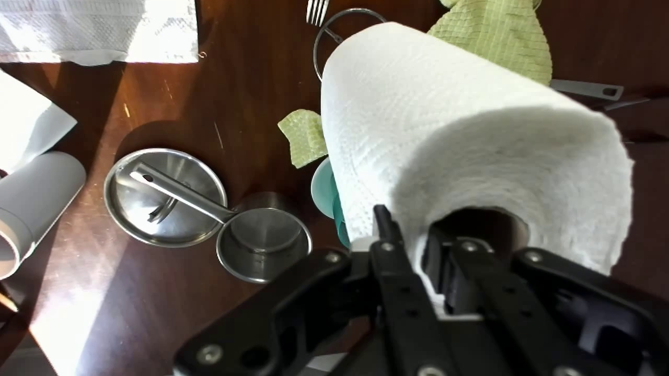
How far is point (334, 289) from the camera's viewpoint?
117 mm

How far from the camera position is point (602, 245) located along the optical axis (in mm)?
149

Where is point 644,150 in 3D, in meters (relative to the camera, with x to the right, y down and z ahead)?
(0.570, -0.074, 0.712)

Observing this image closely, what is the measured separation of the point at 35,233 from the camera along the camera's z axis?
468 mm

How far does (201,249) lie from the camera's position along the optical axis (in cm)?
69.9

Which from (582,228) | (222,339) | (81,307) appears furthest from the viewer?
(81,307)

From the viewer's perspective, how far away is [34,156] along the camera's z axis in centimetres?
56.2

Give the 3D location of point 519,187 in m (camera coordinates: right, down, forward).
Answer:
(0.071, -0.001, 0.149)

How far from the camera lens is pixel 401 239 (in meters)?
0.14

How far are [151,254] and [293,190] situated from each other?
286mm

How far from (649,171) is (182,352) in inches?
36.02

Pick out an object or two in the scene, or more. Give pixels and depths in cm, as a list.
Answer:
- lid [183,224]: 65.8 cm

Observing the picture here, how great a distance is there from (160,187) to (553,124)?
49.7cm

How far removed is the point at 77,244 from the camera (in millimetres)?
663

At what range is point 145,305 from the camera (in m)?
0.75

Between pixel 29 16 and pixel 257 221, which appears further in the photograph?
pixel 257 221

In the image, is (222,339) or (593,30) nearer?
(222,339)

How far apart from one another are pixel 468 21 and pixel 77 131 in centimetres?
57.5
